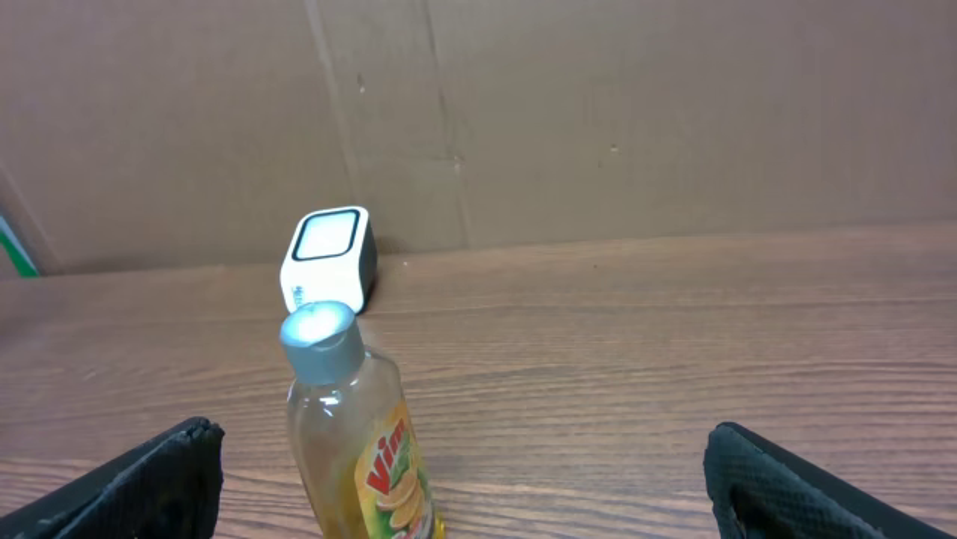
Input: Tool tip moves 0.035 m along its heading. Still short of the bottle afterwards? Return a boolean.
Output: true
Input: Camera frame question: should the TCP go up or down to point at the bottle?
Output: down
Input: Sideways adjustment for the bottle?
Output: left 0.051 m
